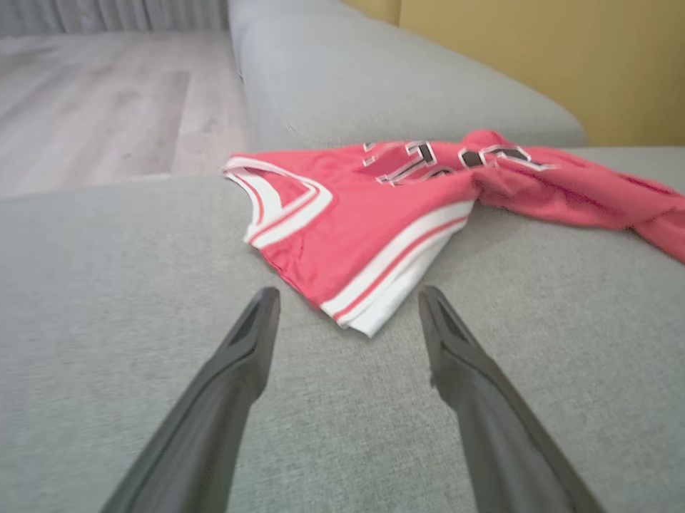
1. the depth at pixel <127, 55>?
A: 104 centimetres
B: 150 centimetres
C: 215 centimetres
C
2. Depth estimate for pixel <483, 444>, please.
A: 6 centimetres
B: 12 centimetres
A
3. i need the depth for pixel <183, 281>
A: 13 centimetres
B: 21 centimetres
B
